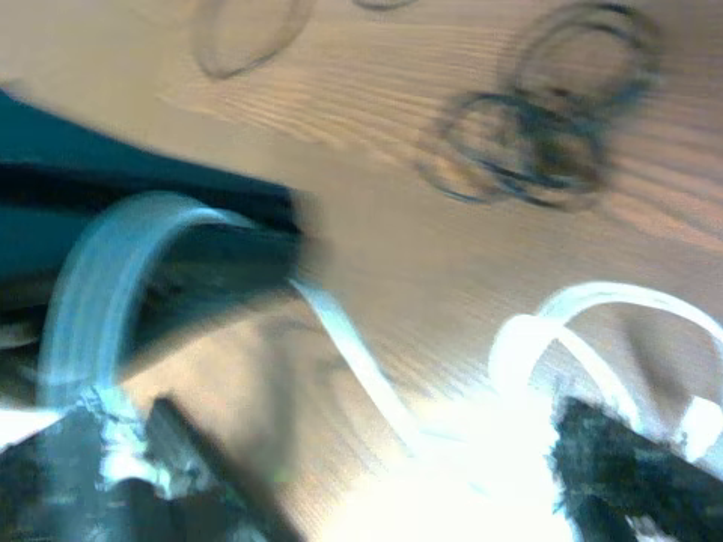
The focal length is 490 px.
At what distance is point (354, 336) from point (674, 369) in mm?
254

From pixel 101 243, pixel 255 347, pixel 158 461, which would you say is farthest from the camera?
pixel 158 461

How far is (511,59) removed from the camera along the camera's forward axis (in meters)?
0.42

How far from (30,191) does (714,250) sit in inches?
14.23

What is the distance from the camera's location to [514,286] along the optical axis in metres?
0.39

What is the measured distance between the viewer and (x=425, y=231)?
1.466 ft

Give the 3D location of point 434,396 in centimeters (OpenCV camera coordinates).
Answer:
(6.0, 10.5, 41.5)

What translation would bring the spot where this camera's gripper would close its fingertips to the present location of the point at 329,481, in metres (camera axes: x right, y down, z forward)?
(-0.023, 0.166, 0.371)

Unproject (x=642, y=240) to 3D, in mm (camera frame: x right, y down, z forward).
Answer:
(186, -21, 342)

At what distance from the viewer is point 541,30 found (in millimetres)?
410

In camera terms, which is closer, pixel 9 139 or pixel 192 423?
pixel 9 139

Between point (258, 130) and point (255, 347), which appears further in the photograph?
point (258, 130)

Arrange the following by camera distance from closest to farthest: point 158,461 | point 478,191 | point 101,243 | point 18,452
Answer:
point 18,452 < point 101,243 < point 478,191 < point 158,461

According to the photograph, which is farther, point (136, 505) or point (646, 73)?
point (136, 505)

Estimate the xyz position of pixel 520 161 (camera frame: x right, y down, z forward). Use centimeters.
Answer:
(12.6, -8.7, 40.3)

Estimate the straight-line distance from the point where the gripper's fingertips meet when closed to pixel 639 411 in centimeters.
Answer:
30.3

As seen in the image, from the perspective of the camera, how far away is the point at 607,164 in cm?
36.3

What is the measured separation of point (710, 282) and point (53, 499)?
35.8cm

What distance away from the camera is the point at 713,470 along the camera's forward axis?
301 mm

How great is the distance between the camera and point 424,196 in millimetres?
454

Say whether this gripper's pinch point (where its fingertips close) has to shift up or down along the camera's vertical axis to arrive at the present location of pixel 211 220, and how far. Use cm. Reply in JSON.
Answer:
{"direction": "up", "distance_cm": 4.5}

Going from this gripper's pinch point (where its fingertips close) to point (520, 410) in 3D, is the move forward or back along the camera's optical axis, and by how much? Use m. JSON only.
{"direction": "forward", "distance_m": 0.277}

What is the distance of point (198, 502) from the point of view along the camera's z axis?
509mm

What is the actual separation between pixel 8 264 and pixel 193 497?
0.52 metres

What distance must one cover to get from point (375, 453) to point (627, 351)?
0.22 meters

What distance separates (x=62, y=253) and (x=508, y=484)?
36.2 centimetres

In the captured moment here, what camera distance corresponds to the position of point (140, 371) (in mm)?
701
